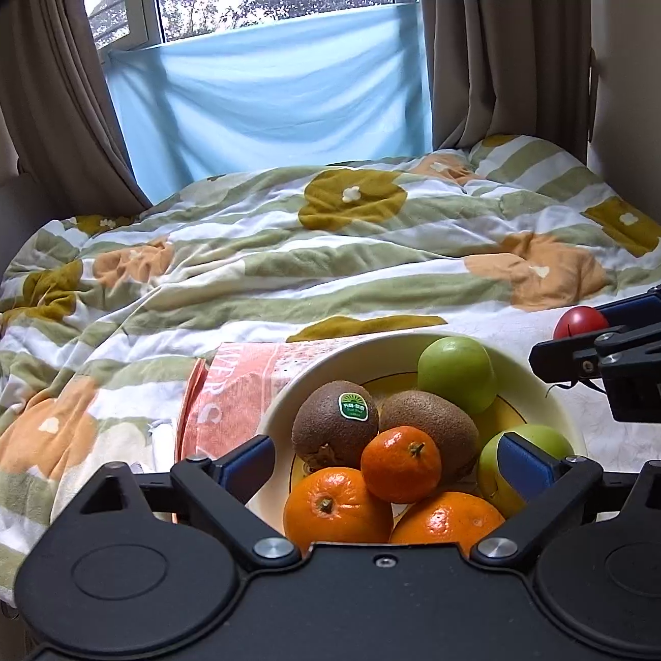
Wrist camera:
Q: Hey, how wide's the small mandarin, in millimetres?
A: The true width of the small mandarin is 38 mm.
Q: Along the viewing direction, how far away is the orange printed cloth, in millimetres?
A: The distance between the camera and the orange printed cloth comes out to 286 mm.
Q: Can you tell how far the flowered duvet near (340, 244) is from the camera, in millimetres?
A: The flowered duvet lies at roughly 738 mm from the camera.
